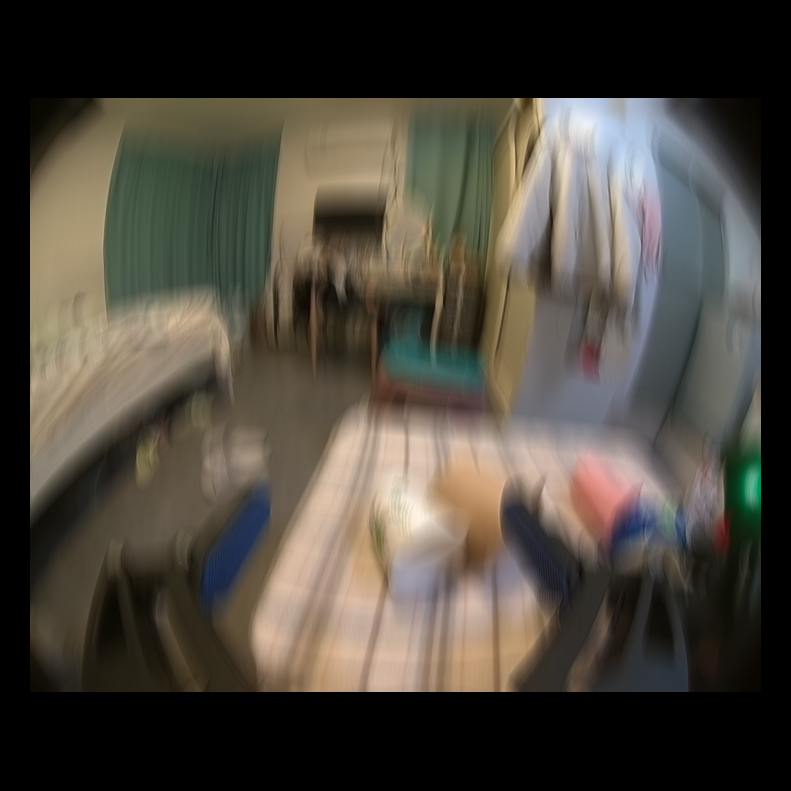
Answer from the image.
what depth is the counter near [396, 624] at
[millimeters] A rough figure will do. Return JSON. {"value_mm": 175}
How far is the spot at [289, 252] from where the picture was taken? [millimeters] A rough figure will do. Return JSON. {"value_mm": 2479}
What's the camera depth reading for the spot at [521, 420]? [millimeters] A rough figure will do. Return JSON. {"value_mm": 1284}
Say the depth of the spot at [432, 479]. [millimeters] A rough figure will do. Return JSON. {"value_mm": 333}
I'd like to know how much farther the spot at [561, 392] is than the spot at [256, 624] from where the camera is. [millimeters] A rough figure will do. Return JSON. {"value_mm": 1002}
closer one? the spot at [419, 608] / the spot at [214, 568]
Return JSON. {"value": "spot at [214, 568]"}
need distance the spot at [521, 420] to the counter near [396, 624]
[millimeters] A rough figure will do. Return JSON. {"value_mm": 1302}
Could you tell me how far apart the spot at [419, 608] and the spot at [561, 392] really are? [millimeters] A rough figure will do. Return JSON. {"value_mm": 1296}
